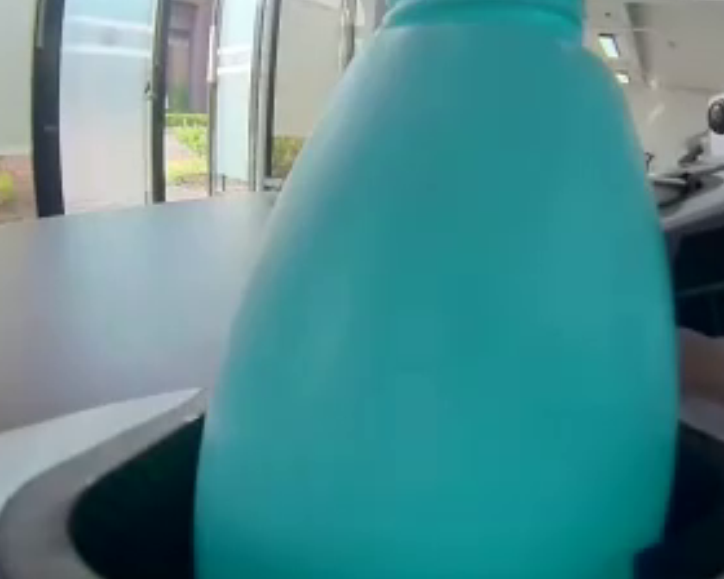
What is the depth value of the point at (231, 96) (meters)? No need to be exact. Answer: about 2.75 meters
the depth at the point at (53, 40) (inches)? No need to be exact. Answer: about 61 inches
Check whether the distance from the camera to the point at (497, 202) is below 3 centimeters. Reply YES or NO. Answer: NO
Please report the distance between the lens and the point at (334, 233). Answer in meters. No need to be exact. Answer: about 0.06 meters
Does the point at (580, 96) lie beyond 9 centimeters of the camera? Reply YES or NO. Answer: NO
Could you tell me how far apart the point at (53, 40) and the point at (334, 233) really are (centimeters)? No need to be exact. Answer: about 260 centimeters
